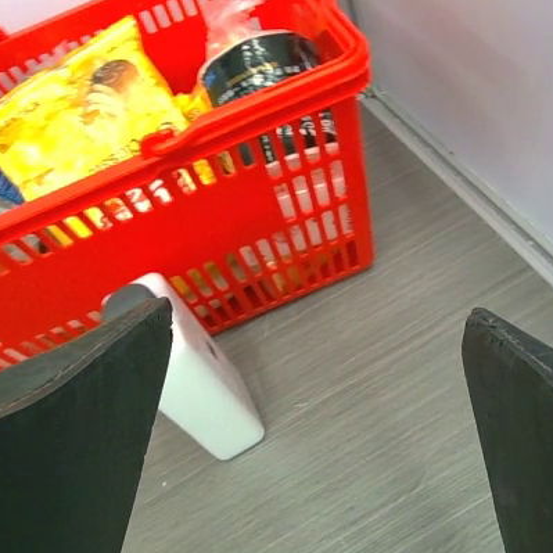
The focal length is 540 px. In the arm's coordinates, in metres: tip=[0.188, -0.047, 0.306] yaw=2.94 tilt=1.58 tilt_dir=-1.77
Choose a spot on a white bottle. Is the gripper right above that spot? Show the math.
White bottle: at (204, 385)
Going straight down, the gripper lands at: (441, 551)
Error right in the picture ≈ -0.135 m
Error up in the picture ≈ 0.085 m
Picture right, in the arm's axes = (cos(yaw), sin(yaw)) = (cos(2.94), sin(2.94)) = (-0.980, 0.200)
Picture up, in the arm's axes = (-sin(yaw), cos(yaw)) = (-0.200, -0.980)
Move = error right × picture right + error up × picture up = -0.135 × (-0.980, 0.200) + 0.085 × (-0.200, -0.980) = (0.115, -0.110) m
New position = tip + move = (0.188, -0.047) + (0.115, -0.110) = (0.303, -0.157) m
Length of the move = √(0.115² + (-0.110)²) = 0.159 m
Lined up (within 0.02 m)? 0.159 ≥ 0.02, so no
